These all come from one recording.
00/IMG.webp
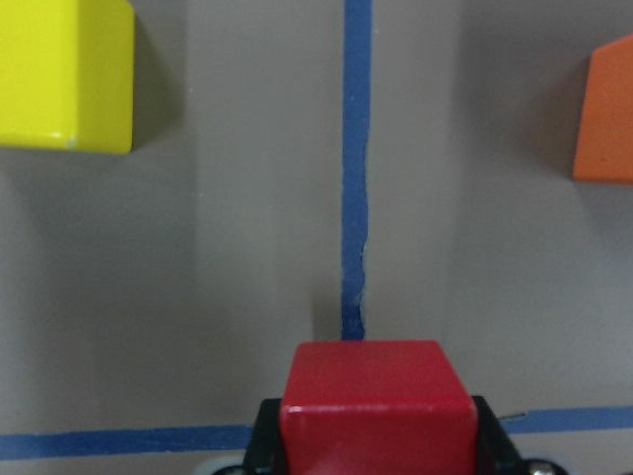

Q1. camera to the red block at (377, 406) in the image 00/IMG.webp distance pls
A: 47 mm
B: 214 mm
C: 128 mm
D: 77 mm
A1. C

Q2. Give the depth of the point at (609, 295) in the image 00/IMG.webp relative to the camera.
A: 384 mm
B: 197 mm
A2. B

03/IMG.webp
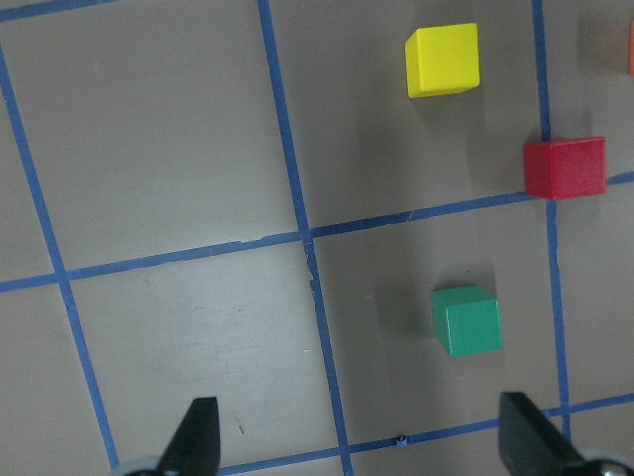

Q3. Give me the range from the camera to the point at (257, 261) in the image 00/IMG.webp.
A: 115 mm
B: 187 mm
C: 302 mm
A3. B

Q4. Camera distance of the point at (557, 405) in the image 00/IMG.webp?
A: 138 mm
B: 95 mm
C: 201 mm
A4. C

